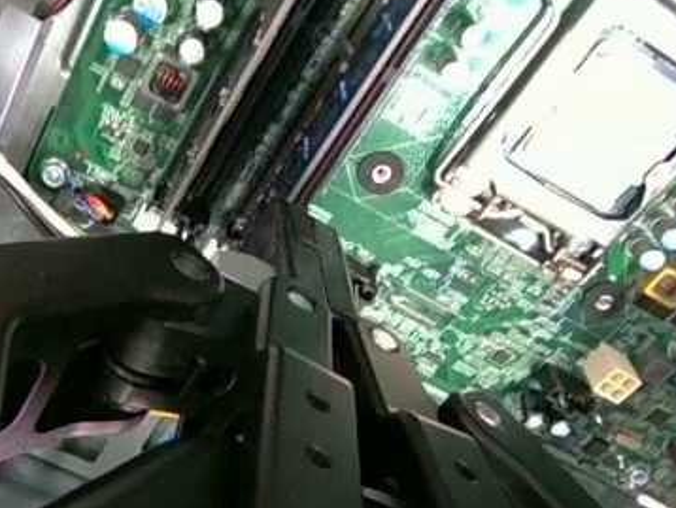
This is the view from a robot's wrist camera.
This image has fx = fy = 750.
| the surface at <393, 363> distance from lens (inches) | 5.1 |
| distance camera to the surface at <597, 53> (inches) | 7.1 |
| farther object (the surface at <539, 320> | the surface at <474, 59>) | surface at <539, 320> |
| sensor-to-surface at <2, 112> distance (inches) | 7.4 |
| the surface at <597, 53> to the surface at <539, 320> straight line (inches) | 3.0 |
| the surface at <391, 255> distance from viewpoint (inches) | 8.3 |
